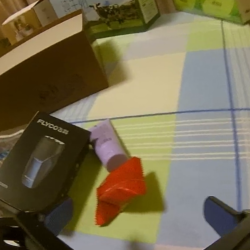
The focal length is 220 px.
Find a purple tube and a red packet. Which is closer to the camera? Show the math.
Purple tube: pixel (107, 145), depth ~ 25.4 cm
Red packet: pixel (122, 189), depth ~ 19.6 cm
Compare the depths: 19.6 < 25.4
Closer: red packet
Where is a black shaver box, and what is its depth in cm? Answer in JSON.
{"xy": [42, 160], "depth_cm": 22.7}
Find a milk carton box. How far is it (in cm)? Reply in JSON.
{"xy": [109, 1], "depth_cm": 47.3}
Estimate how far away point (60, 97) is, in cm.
37.4
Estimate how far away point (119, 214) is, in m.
0.219
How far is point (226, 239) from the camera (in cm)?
6.8
